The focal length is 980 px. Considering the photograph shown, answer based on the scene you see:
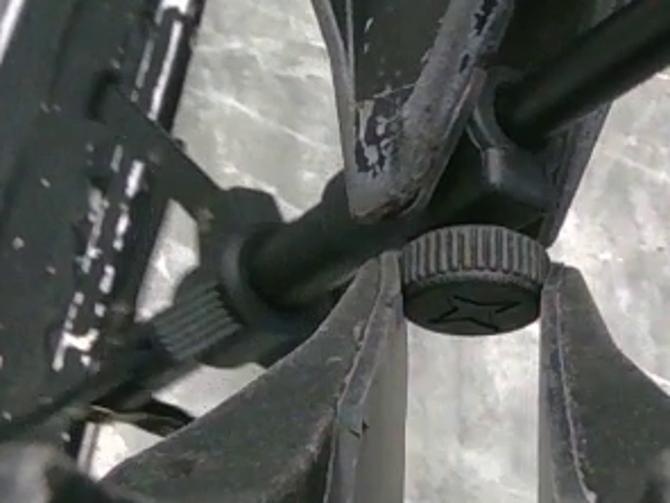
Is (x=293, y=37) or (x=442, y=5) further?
(x=293, y=37)

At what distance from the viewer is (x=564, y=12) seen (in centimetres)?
14.3

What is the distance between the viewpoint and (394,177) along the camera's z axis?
0.139 metres

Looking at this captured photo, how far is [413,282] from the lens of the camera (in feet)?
0.453

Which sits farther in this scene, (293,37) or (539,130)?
(293,37)

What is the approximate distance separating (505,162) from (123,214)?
0.811 feet

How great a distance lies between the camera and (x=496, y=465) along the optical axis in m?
0.319

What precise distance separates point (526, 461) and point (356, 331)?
22.0 cm

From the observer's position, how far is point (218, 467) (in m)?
0.078

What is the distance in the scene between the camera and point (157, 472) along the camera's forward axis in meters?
0.079

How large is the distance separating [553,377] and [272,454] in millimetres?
31

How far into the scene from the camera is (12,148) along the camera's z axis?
0.376 metres

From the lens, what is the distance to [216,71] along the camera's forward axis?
1.284 ft

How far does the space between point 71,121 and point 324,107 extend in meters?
0.092

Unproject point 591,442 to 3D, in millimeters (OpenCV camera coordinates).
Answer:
(21, 16, 80)

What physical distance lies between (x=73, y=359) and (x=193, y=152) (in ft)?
0.277

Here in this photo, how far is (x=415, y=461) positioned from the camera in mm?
321

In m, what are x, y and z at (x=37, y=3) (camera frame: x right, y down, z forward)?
(-0.115, -0.098, 0.404)

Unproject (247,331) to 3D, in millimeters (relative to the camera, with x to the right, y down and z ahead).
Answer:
(-15, 14, 183)
